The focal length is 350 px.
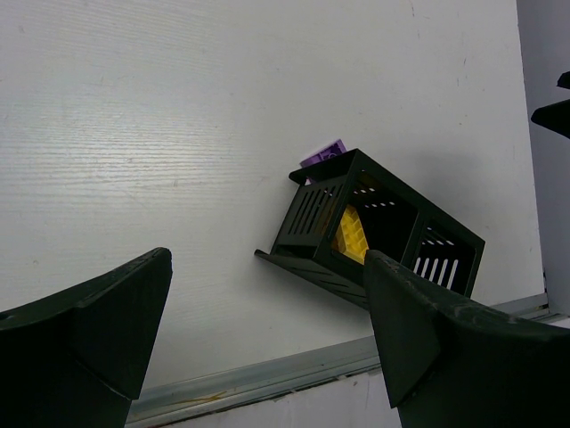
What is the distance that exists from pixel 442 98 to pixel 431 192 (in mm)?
153

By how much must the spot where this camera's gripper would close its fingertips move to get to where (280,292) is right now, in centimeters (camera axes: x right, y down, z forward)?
(0.8, 7.1, 25.8)

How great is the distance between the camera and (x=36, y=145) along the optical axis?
12.32 inches

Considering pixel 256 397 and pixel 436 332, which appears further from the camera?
pixel 256 397

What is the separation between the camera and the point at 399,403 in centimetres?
10.5

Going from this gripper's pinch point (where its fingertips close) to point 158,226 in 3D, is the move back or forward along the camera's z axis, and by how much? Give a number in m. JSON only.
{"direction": "forward", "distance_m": 0.205}

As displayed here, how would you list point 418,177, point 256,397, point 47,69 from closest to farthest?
point 47,69
point 256,397
point 418,177

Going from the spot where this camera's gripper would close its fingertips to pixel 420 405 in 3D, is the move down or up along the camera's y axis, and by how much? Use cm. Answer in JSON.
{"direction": "down", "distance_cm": 3.2}

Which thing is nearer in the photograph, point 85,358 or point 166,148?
point 85,358

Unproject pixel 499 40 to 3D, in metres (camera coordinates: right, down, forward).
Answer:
(0.397, -0.317, 0.621)

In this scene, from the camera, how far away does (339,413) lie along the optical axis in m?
0.426

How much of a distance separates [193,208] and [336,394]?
0.283 metres

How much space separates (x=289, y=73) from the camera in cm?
43.0

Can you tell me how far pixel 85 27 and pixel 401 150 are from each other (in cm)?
40.9

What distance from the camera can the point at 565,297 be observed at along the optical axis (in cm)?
65.6

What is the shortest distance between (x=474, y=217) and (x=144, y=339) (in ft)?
1.878

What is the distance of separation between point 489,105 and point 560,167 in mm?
202

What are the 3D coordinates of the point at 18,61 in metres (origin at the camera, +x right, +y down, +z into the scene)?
(-0.234, -0.140, 0.311)

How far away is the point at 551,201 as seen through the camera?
26.21 inches

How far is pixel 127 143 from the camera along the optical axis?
13.63 inches

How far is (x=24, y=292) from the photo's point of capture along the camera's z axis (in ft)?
0.993

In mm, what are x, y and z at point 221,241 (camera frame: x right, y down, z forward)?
(-62, 26, 381)

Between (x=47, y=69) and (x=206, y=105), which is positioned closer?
(x=47, y=69)

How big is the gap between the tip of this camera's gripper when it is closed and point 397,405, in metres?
0.073

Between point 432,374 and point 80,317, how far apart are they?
0.280ft

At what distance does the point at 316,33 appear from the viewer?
45.1 centimetres

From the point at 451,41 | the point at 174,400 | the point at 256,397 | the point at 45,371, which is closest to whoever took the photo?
the point at 45,371
